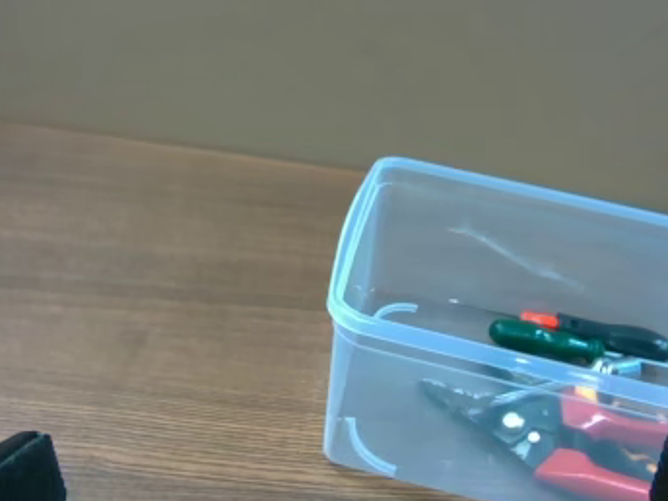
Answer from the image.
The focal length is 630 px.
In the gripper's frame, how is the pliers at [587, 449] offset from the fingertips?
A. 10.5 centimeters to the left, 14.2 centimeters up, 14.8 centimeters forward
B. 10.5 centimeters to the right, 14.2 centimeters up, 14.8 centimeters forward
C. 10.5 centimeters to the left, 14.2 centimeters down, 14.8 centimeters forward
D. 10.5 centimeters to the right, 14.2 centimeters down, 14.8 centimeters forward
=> D
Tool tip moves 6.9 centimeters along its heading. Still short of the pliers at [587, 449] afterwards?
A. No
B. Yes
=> B
